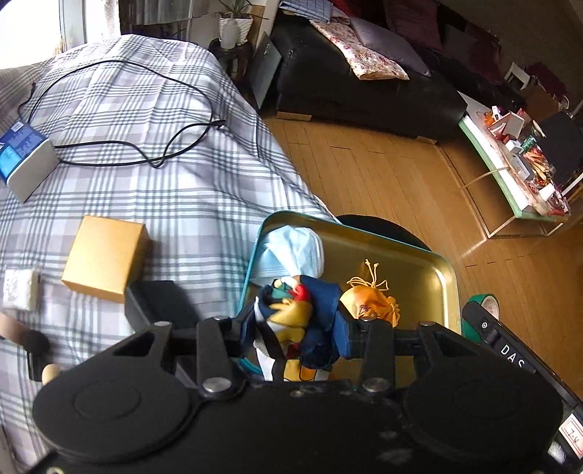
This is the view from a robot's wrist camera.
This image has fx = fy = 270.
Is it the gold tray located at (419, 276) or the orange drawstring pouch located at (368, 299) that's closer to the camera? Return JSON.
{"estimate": "orange drawstring pouch"}

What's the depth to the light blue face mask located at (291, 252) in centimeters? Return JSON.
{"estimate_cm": 32.0}

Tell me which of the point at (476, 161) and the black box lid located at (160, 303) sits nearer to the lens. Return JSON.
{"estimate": "black box lid located at (160, 303)"}

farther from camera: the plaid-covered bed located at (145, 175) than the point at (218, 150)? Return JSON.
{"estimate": false}

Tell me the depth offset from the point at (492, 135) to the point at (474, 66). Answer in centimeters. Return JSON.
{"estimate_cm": 77.7}

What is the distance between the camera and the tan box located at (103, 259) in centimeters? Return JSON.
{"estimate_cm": 23.3}

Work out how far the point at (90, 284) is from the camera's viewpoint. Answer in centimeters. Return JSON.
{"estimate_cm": 21.7}

